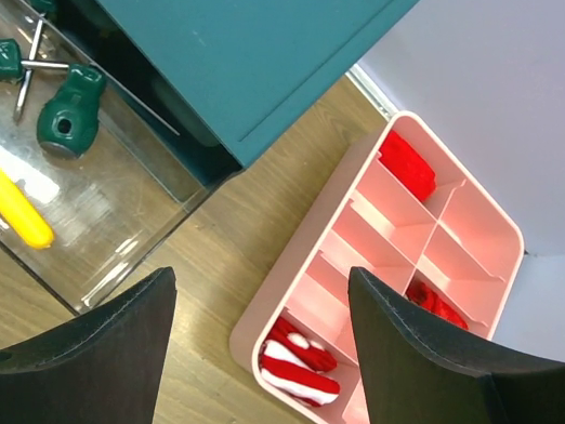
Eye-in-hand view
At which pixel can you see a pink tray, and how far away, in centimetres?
405,253, 46.4 cm
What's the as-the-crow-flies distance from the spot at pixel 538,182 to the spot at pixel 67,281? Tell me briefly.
Going straight from the spot at pixel 538,182 to the spot at pixel 67,281 covers 53.5 cm.
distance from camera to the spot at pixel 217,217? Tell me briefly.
In this image, the depth of the spot at pixel 217,217 is roughly 41.5 cm.
